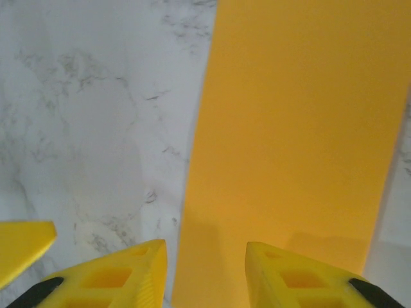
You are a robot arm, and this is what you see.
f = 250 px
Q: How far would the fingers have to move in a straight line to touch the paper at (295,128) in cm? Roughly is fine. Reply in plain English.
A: Around 7 cm, I'd say.
